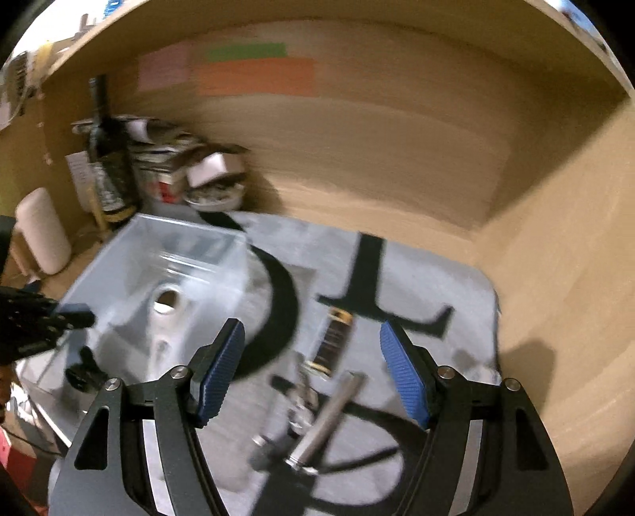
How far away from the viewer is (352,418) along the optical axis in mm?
189

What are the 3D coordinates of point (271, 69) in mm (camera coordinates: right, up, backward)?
(-61, 298, -286)

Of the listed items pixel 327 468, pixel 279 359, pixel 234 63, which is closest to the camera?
pixel 327 468

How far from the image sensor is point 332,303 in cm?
28.6

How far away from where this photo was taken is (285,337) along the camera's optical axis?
0.814 ft

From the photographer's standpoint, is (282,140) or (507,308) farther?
(282,140)

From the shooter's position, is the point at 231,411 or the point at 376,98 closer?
the point at 231,411

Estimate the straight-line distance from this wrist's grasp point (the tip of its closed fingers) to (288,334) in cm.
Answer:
13.1

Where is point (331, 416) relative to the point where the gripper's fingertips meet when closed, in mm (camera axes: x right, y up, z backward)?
(17, -96, -53)

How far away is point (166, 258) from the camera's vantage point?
0.29 meters

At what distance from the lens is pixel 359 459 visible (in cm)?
15.9

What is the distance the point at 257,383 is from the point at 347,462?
4.41 inches

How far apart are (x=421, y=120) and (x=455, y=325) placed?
287 millimetres

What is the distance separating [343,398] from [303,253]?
205 mm

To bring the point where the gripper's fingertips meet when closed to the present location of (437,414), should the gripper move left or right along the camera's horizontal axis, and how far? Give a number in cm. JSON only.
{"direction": "right", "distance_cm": 3.8}

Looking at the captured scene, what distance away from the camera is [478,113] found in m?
0.24

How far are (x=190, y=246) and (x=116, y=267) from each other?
0.10 meters

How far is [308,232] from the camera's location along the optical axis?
0.38 meters

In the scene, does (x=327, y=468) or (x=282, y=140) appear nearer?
(x=327, y=468)

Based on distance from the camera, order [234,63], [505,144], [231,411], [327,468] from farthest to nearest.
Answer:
[234,63] → [505,144] → [231,411] → [327,468]

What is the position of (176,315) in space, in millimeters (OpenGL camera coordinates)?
(-132, -51, -210)

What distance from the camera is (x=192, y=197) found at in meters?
0.36

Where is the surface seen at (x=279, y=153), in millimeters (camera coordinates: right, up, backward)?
(-52, 185, -381)

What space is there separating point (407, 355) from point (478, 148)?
355 mm

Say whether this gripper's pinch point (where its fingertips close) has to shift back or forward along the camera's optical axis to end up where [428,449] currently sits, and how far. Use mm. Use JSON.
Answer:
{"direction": "back", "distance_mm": 85}

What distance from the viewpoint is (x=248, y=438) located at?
168 millimetres

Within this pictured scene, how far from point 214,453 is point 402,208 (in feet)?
1.38
